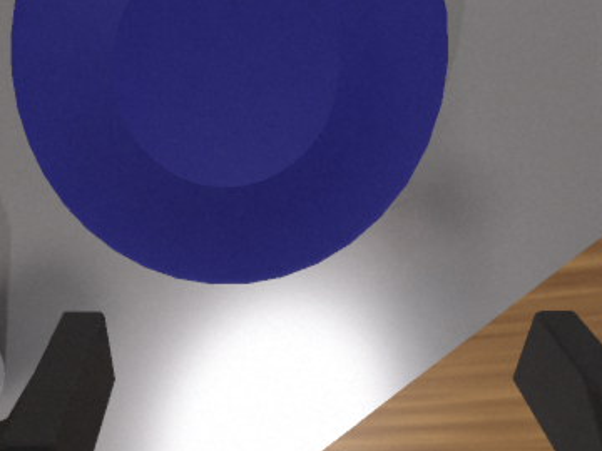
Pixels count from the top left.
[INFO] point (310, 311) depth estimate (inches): 9.3
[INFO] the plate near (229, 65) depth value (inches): 8.3
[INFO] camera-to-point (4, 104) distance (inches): 9.4
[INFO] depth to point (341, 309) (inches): 9.2
